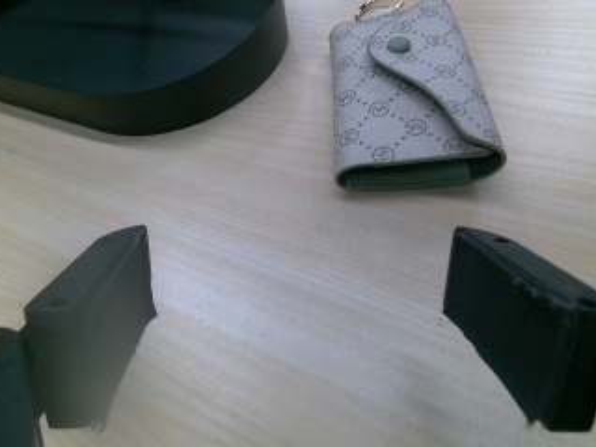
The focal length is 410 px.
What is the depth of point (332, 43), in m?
0.21
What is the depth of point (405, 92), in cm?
17.4
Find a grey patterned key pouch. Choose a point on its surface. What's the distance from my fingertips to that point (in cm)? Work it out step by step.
Where the fingertips would meet: pixel (294, 246), depth ≈ 11.2 cm
Grey patterned key pouch: pixel (418, 140), depth ≈ 16.2 cm
Ahead = object depth - fingertip depth = 16.2 - 11.2 = 5.0 cm
Right of the fingertips ≈ 5.4 cm
Down from the fingertips ≈ -4.0 cm
Total distance = √(ahead² + right² + down²) = √(5.0² + 5.4² + (-4.0)²) = 8.4 cm
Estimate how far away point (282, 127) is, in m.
0.21
